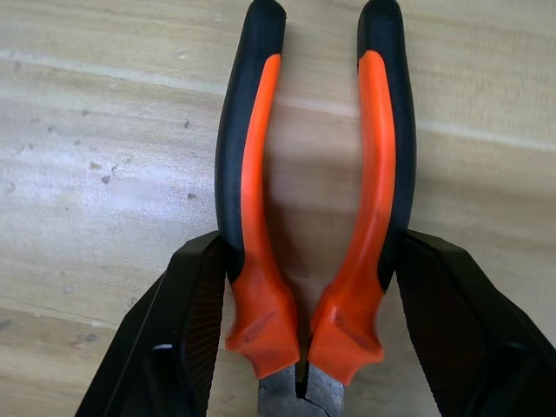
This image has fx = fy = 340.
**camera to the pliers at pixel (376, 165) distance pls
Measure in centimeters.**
9.1cm

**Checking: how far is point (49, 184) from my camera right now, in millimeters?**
111mm

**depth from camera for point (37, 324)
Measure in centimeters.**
11.2cm

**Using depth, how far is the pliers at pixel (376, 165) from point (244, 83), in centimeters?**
4.1cm

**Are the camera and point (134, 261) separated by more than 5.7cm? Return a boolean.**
true

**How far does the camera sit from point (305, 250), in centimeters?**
10.7cm

